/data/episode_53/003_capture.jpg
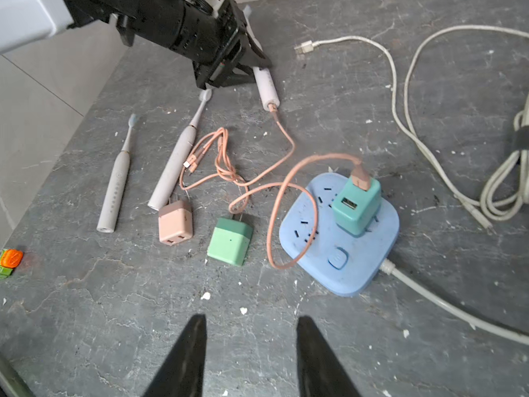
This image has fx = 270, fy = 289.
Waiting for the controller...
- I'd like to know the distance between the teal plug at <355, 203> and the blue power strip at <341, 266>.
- I'd say 6.1 centimeters.
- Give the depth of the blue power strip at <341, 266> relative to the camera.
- That's 24.5 centimeters.
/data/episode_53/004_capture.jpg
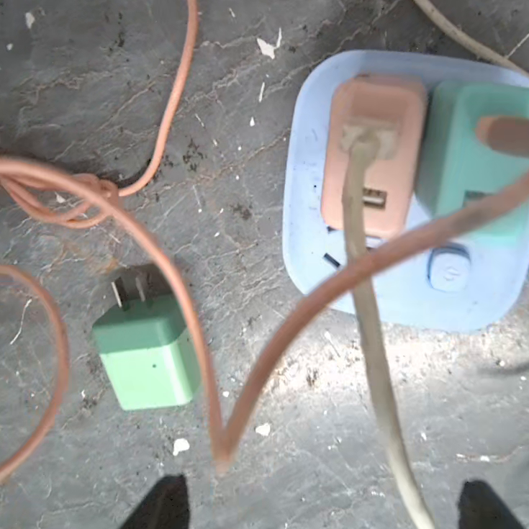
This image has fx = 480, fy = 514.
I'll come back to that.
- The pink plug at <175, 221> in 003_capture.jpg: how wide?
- Best guess: 4.4 centimeters.
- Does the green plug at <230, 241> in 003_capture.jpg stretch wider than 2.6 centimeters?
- yes
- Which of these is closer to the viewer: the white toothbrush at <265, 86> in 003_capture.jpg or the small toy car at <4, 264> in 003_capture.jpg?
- The white toothbrush is the nearer one.
